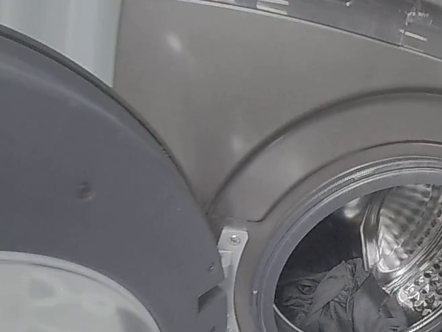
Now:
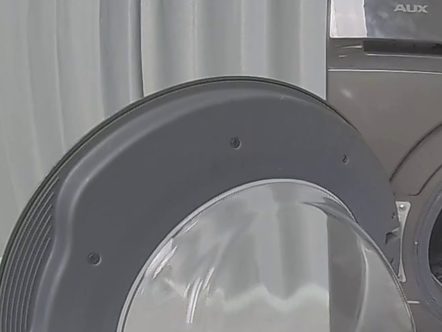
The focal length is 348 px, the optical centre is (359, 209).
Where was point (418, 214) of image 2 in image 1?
[261, 251]
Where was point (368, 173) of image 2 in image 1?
[152, 208]
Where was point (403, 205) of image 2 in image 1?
[236, 236]
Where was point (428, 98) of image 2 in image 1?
[296, 66]
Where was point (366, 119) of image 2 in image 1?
[181, 88]
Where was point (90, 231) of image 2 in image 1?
out of view
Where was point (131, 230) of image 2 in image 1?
out of view
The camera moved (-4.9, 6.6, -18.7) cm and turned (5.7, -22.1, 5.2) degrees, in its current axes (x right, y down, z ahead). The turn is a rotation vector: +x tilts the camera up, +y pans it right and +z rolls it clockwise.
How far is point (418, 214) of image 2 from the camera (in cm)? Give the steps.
Same point in image 1: (261, 251)
Lens distortion: small
With the camera's turn undone = (261, 251) rotated by (-5.7, 22.1, -5.2) degrees = (403, 288)
Shift in y = 288 - 214 = 74 px
Pixels from centre = 288 - 209 = 79 px
Depth = (focal length · move down - pixels from centre · move ahead) / shift = (348 · 6.6 - 79 · (-18.7)) / 74 = (2296.8 - (-1477.3)) / 74 = 3774.1 / 74 = 51.0 cm
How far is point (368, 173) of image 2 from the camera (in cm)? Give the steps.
Same point in image 1: (152, 208)
Lens distortion: too large to triangulate
Depth ≈ 39.4 cm
